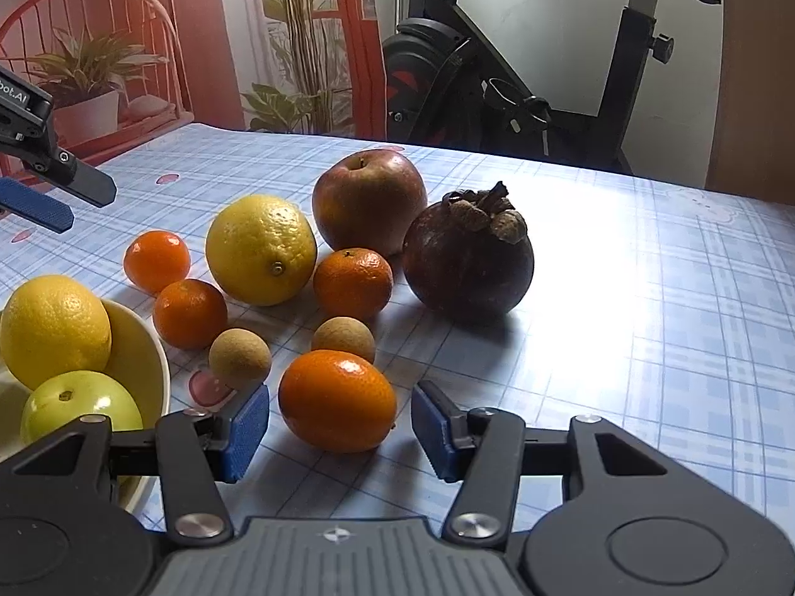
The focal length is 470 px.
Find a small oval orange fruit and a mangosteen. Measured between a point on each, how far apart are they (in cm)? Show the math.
Small oval orange fruit: at (336, 400), depth ≈ 13.1 cm
Mangosteen: at (466, 259), depth ≈ 18.7 cm
Offset in the image plane ≈ 6.8 cm
Depth offset = 18.7 − 13.1 = 5.6 cm
Distance = √(offset in the image plane² + depth offset²) = √(6.8² + 5.6²) = 8.8 cm
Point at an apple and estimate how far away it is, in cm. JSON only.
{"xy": [369, 202], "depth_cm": 23.7}
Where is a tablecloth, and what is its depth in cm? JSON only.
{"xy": [655, 363], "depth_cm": 16.9}
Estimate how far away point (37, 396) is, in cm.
13.8
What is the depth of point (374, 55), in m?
1.073
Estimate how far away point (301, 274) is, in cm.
21.9
